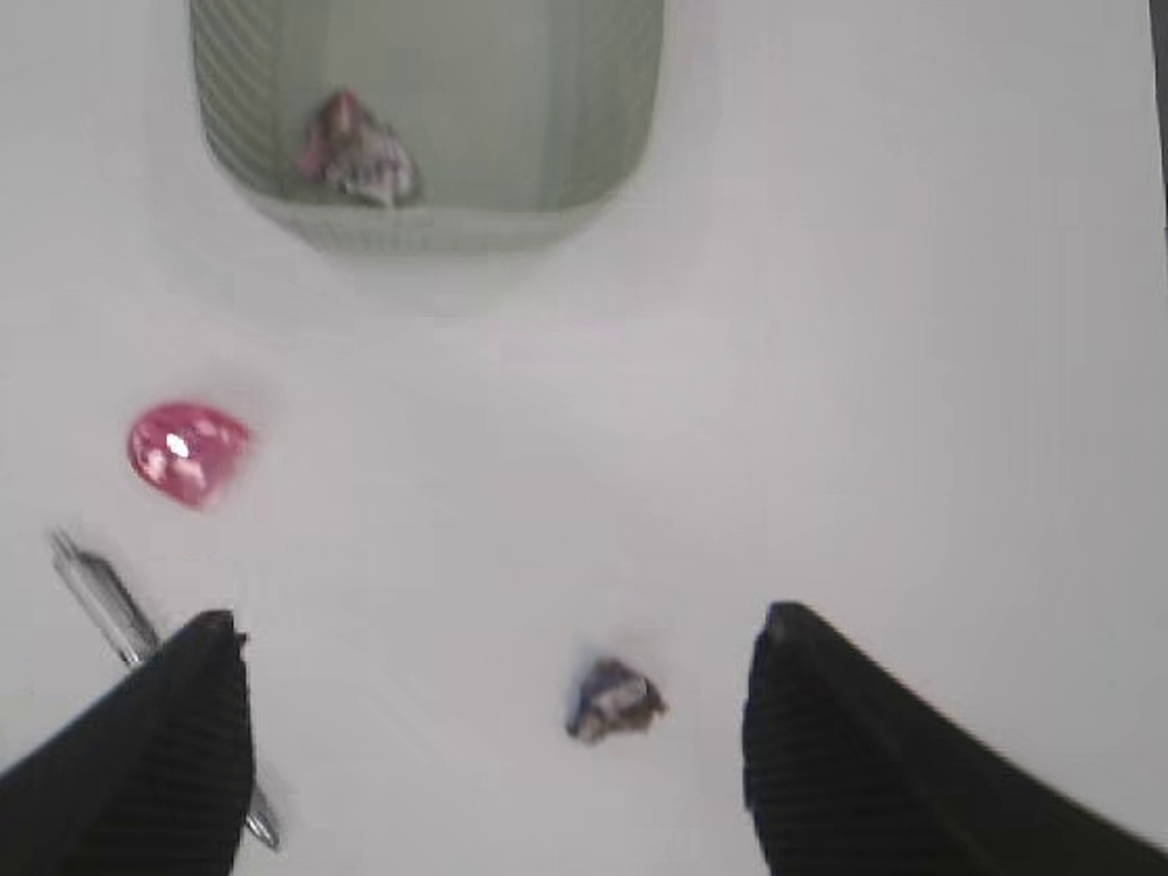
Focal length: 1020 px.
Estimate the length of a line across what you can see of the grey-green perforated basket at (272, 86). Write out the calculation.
Actual size ~ 14.9 cm
Opposite edges: (199, 108), (655, 108)
Apparent size = 655 - 199 = 456 px
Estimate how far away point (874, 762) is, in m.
0.09
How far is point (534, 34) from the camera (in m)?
0.43
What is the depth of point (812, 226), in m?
0.43
